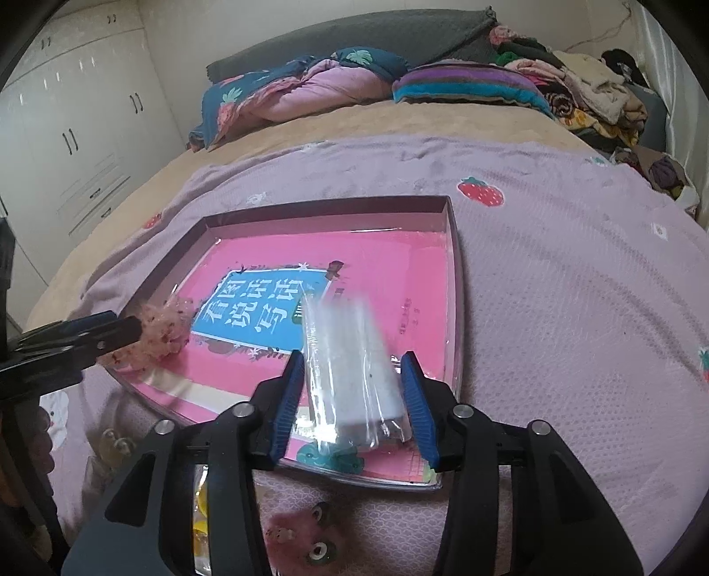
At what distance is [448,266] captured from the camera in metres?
0.208

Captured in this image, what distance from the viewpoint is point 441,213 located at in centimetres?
23.9

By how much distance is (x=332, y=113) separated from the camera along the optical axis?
922 mm

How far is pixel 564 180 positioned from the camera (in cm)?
27.8

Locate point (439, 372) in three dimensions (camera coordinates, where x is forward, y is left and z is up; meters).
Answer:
(0.154, -0.053, -0.049)

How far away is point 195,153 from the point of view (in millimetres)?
1127

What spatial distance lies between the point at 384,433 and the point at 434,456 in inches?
2.39

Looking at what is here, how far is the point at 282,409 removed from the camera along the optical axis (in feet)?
0.262

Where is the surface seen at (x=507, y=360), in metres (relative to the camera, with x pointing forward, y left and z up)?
(0.145, -0.096, -0.043)

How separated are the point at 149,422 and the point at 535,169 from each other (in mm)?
551

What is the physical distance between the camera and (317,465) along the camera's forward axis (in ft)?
0.420

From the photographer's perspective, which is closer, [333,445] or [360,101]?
[333,445]

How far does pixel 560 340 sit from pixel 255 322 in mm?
229

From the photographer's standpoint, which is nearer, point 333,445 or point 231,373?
point 333,445

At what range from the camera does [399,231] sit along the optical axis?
0.259m

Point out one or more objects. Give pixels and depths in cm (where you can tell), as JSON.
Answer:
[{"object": "clear plastic packet", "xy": [350, 368]}, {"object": "pink fuzzy clip", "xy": [297, 539]}, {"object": "bow", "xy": [162, 330], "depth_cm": 19.4}]

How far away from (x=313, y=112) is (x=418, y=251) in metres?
1.077

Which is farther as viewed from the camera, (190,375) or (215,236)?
(215,236)
